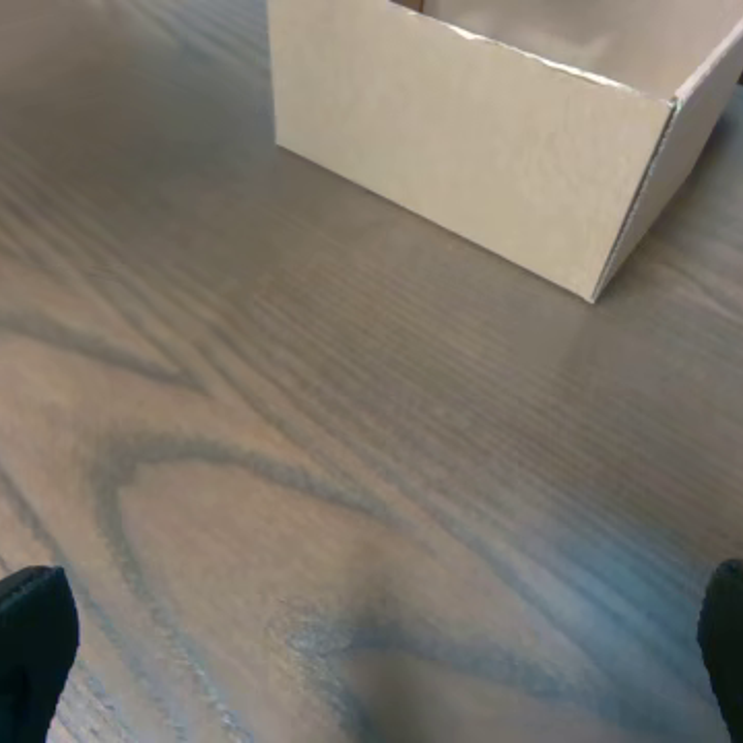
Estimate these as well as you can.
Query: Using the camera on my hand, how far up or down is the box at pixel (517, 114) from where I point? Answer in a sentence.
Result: According to the wrist camera, the box sits relative to the claw's center line at 53 mm up.
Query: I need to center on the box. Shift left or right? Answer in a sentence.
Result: To center on the box, the arm must translate right.
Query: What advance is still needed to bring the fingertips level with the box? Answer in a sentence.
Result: The along-axis distance from the fingertips to the box works out to 212 mm.
